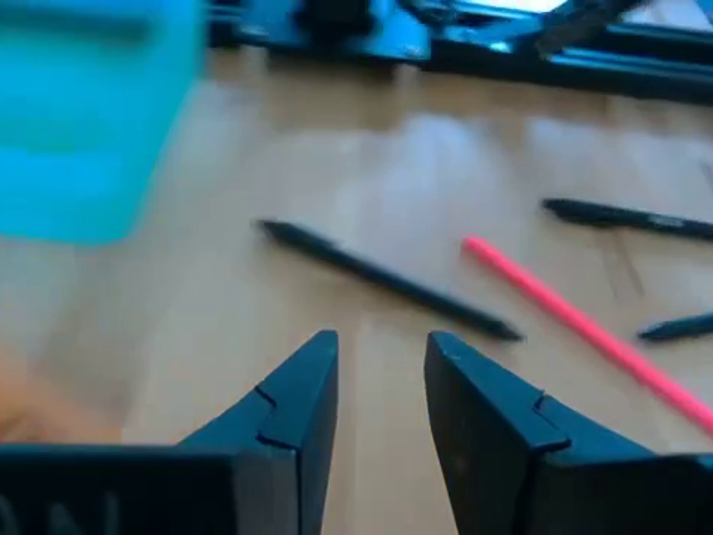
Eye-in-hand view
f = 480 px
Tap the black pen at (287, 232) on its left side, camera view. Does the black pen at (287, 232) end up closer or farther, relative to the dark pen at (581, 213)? Closer.
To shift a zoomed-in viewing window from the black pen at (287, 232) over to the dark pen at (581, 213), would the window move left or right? Right.
